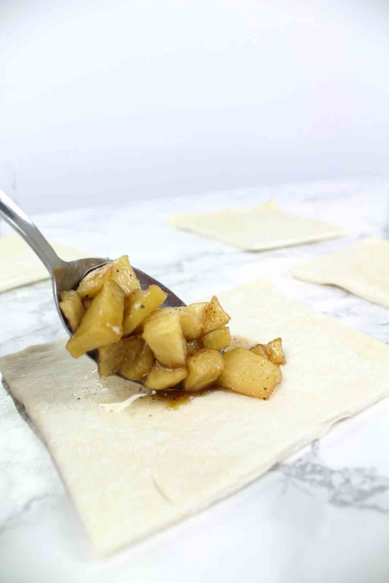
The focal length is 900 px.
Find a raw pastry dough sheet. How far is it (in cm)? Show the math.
Location: (257, 227)
Edge pixels: (170, 220), (345, 232)
Apparent size = √((345 − 170)² + (232 − 220)²) = 175 px
Actual size ≈ 14.0 cm
Distance = focal length × actual size ÷ apparent size = 900 × 14.0 ÷ 175 = 72.0 cm
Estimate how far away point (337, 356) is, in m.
0.475
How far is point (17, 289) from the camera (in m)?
0.605
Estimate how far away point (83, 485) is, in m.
0.402
